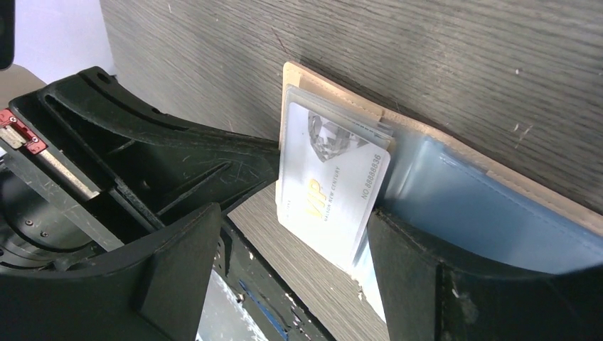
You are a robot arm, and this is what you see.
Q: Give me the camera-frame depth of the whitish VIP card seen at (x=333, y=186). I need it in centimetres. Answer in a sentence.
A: The camera is separated from the whitish VIP card seen at (x=333, y=186) by 14.8 centimeters.
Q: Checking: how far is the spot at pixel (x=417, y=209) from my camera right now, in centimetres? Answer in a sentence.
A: The range from the camera to the spot at pixel (x=417, y=209) is 12.7 centimeters.
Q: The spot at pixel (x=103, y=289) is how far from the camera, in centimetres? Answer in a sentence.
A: By my estimate, the spot at pixel (x=103, y=289) is 6.1 centimeters from the camera.
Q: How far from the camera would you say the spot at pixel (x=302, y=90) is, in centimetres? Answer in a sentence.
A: In camera coordinates, the spot at pixel (x=302, y=90) has a depth of 14.0 centimeters.
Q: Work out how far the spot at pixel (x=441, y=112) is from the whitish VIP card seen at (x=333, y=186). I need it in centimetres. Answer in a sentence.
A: The distance of the spot at pixel (x=441, y=112) from the whitish VIP card seen at (x=333, y=186) is about 5.8 centimeters.
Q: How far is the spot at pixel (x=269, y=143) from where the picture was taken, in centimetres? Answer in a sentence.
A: From the lens, the spot at pixel (x=269, y=143) is about 18.0 centimeters away.
